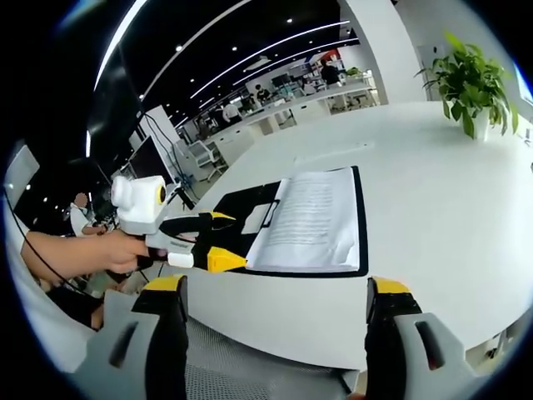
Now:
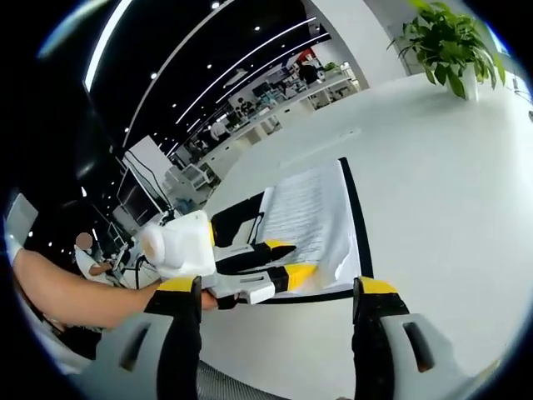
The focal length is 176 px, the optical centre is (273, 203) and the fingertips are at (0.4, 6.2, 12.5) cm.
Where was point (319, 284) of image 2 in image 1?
[325, 264]
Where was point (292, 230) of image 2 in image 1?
[304, 218]
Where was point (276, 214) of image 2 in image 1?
[290, 203]
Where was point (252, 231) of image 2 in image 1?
[268, 214]
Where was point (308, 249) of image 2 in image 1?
[317, 234]
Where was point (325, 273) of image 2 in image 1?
[332, 255]
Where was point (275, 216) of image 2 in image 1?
[289, 204]
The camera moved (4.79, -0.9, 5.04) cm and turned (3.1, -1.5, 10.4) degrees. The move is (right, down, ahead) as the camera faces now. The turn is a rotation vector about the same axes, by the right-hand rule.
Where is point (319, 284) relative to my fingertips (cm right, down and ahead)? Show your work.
Match in image 1: (325, 264)
Lens distortion: too large to triangulate
Estimated depth: about 19.5 cm
Right of the camera: about 5.6 cm
Down from the camera: about 9.9 cm
From the fingertips = (right, down, depth) - fingertips = (5.6, 9.9, 19.5) - (0.4, 6.2, 12.5) = (5.2, 3.7, 7.0) cm
Between the fingers? no
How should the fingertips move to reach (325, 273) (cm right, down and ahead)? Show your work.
Match in image 1: (332, 255)
Lens distortion: small
Corrected for the turn = (332, 255) rotated by (-3.1, 1.5, -10.4) degrees = (348, 254)
Disparity in x = 348 - 325 = 23 px
Pixels from centre = 348 - 273 = 75 px
Depth = (focal length * move right - pixels from centre * move ahead) / disparity = (176 * 4.79 - 75 * 5.04) / 23 = (843.04 - 378) / 23 = 465.04 / 23 = 20.2 cm
Right of the camera: about 6.5 cm
Down from the camera: about 8.7 cm
From the fingertips = (right, down, depth) - fingertips = (6.5, 8.7, 20.2) - (0.4, 6.2, 12.5) = (6.1, 2.5, 7.7) cm
Between the fingers? no
